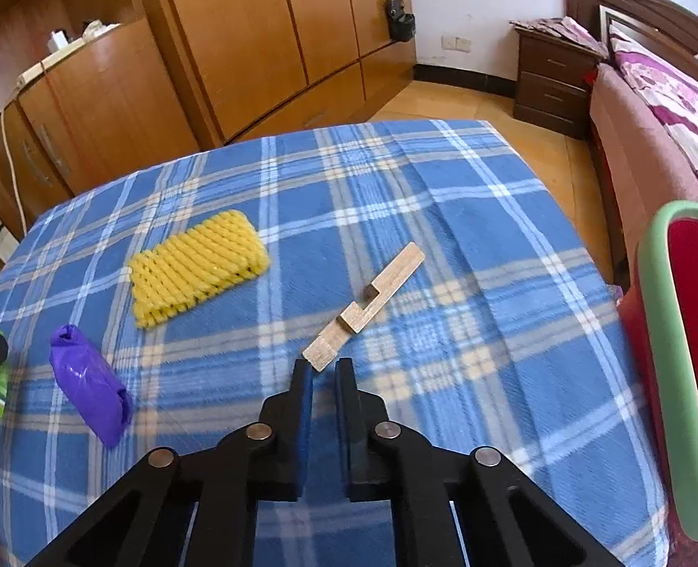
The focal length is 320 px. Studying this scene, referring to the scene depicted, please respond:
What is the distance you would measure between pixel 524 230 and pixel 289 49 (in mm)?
937

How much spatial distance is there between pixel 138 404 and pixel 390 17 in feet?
5.660

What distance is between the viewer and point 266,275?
0.542 ft

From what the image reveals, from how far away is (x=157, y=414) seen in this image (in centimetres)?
12.1

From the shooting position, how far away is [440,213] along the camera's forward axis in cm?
17.9

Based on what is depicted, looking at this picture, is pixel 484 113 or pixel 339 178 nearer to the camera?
pixel 339 178

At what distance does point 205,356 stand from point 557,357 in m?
0.164

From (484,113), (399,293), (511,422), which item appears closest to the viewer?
(511,422)

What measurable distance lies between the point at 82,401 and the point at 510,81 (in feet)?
7.102

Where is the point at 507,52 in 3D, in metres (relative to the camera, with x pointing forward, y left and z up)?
(1.326, -0.951, 1.335)

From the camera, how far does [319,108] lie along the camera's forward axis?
1010mm

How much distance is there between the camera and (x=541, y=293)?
0.139 metres

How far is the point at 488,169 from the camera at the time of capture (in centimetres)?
20.5

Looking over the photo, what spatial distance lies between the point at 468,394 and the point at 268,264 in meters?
0.114

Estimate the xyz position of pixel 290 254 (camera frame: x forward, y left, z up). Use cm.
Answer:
(17.2, 3.2, 1.6)

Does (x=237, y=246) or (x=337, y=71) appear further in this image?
(x=337, y=71)

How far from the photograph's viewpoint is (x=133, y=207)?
229 millimetres

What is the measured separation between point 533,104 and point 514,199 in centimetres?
159.7

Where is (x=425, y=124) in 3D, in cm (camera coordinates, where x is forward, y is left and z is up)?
(25.4, -7.0, 14.1)

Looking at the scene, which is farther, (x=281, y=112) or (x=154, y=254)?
(x=281, y=112)

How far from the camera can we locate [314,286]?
158 millimetres

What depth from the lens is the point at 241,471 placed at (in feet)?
0.204

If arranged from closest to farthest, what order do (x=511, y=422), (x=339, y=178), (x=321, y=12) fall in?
(x=511, y=422) < (x=339, y=178) < (x=321, y=12)
